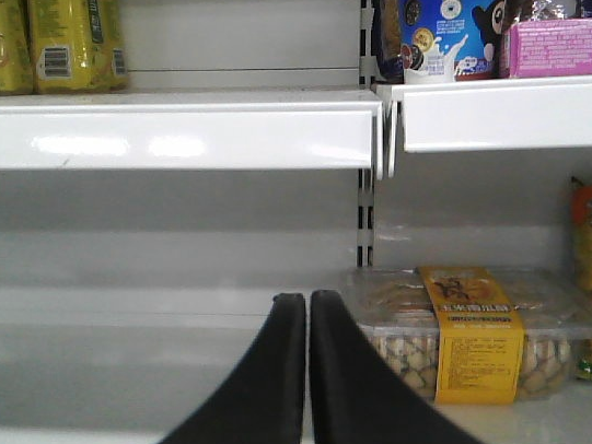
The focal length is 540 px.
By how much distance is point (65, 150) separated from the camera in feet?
0.902

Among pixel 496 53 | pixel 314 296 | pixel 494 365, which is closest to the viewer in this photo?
pixel 314 296

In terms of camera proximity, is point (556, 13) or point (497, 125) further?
point (556, 13)

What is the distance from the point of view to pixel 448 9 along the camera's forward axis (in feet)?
1.202

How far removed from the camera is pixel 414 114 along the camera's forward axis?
0.802 feet

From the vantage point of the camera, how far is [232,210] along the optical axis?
0.647 meters

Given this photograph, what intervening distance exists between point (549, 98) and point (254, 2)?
41.7 cm

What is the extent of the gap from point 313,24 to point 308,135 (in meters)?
0.361

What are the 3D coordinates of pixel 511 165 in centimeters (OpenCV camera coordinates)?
(23.9, -6.3, 59.6)

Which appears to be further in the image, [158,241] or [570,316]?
[158,241]

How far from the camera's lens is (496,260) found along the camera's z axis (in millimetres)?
628

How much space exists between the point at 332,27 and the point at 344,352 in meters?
0.541

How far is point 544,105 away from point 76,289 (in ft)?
2.042

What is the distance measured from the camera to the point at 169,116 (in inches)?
10.57

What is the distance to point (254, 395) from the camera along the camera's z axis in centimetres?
7.8

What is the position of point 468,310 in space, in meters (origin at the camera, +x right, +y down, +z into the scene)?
(0.159, 0.081, 0.501)

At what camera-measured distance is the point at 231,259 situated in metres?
0.666

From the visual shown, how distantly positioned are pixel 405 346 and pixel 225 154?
31.2 centimetres

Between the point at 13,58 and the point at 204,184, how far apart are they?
0.244 metres

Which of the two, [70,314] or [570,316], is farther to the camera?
[70,314]

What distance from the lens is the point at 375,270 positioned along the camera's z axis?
0.627 meters

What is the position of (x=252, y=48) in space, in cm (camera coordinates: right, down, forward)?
(-4.9, -19.3, 59.3)

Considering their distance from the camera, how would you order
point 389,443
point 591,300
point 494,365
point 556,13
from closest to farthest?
point 389,443 → point 556,13 → point 494,365 → point 591,300
